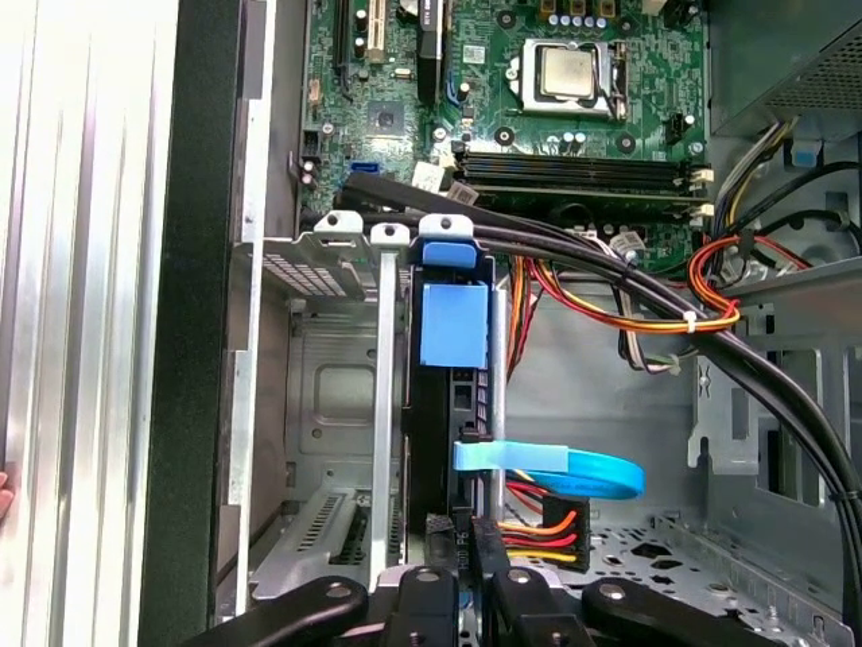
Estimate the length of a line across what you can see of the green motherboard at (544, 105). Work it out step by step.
Actual span ~ 24.6 cm
Edge pixels: (305, 105), (703, 105)
Span in pixels = 703 - 305 = 398 px
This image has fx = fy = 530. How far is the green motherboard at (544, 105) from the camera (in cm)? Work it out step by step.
Depth = focal length * actual span / span in pixels = 530 * 24.6 / 398 = 32.8 cm
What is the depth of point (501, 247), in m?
0.24
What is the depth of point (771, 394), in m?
0.22
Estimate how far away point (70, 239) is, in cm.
32.2
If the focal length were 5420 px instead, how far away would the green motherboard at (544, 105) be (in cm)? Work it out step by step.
Depth = focal length * actual span / span in pixels = 5420 * 24.6 / 398 = 335.0 cm
